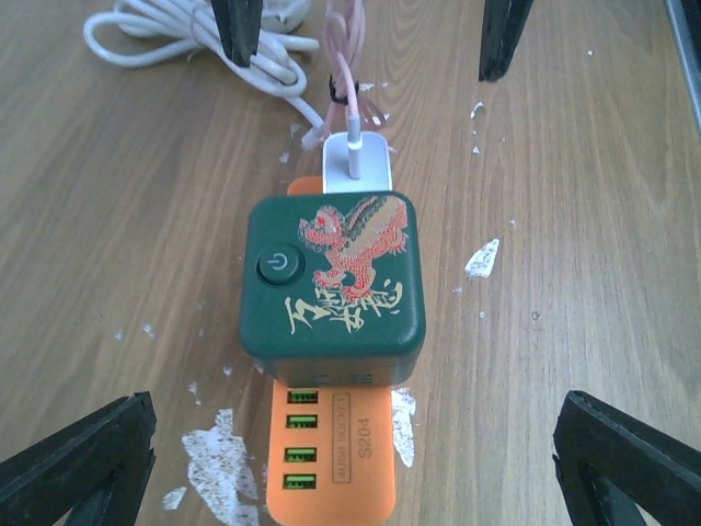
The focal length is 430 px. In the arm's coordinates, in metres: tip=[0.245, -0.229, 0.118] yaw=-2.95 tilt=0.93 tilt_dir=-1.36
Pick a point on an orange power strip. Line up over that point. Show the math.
Orange power strip: pixel (332, 446)
Spot straight below the gripper: (358, 451)
Gap right in the image ~ -0.010 m
Gap up in the image ~ 0.002 m
Image right, in the arm's axes = (cos(yaw), sin(yaw)) = (cos(-2.95), sin(-2.95)) = (-0.982, -0.190)
Image up, in the arm's axes = (-sin(yaw), cos(yaw)) = (0.190, -0.982)
Move = gap right * image right + gap up * image up = -0.010 * (-0.982, -0.190) + 0.002 * (0.190, -0.982) = (0.010, 0.000) m
Goal = tip + move = (0.245, -0.229) + (0.010, 0.000) = (0.255, -0.229) m
Length of the move = sqrt(0.010**2 + 0.000**2) = 0.010 m
Lined up before moving (within 0.02 m)? 0.010 < 0.02, so yes
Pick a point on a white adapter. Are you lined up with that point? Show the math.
White adapter: pixel (370, 169)
Spot straight below the gripper: (358, 451)
Gap right in the image ~ 0.007 m
Gap up in the image ~ 0.100 m
Image right, in the arm's axes = (cos(yaw), sin(yaw)) = (cos(-2.95), sin(-2.95)) = (-0.982, -0.190)
Image up, in the arm's axes = (-sin(yaw), cos(yaw)) = (0.190, -0.982)
Move = gap right * image right + gap up * image up = 0.007 * (-0.982, -0.190) + 0.100 * (0.190, -0.982) = (0.012, -0.100) m
Goal = tip + move = (0.245, -0.229) + (0.012, -0.100) = (0.257, -0.329) m
Length of the move = sqrt(0.012**2 + (-0.100)**2) = 0.101 m
Lined up (within 0.02 m)? 0.101 >= 0.02, so no
